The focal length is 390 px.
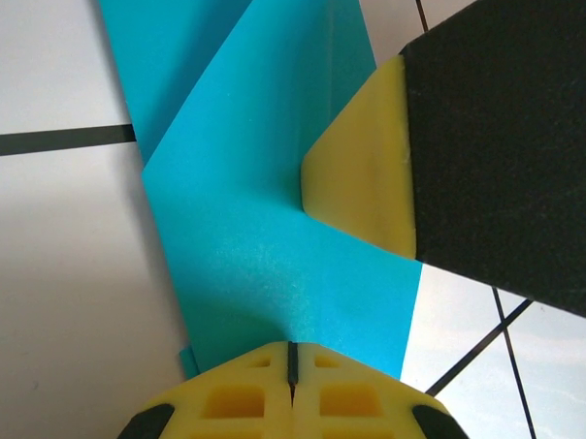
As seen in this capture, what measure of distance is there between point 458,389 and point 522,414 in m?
0.05

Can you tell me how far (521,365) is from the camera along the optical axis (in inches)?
6.84

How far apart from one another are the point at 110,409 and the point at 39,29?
0.08m

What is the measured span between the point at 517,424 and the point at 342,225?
0.15 metres

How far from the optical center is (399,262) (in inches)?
4.93

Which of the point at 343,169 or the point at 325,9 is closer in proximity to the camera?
the point at 343,169

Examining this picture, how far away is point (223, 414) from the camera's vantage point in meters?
0.07

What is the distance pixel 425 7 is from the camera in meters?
0.17

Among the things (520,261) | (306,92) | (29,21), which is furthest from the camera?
(306,92)

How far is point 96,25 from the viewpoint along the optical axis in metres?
0.08

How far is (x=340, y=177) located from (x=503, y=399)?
140 mm

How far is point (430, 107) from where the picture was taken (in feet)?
0.20

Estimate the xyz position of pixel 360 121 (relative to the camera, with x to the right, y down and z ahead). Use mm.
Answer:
(13, -18, 72)

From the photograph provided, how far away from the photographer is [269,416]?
61 millimetres

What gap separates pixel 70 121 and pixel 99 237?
0.02m

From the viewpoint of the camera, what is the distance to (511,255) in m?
0.06

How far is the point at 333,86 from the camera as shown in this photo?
118 millimetres

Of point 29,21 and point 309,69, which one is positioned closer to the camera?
point 29,21

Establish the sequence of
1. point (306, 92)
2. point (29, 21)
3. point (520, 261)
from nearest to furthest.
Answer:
point (520, 261) < point (29, 21) < point (306, 92)

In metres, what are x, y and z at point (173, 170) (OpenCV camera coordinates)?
(-0.027, -0.011, 0.085)

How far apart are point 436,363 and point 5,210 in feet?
0.44

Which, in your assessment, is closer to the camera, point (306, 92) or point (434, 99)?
point (434, 99)

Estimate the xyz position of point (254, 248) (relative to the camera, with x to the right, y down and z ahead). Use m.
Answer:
(-0.009, 0.007, 0.094)
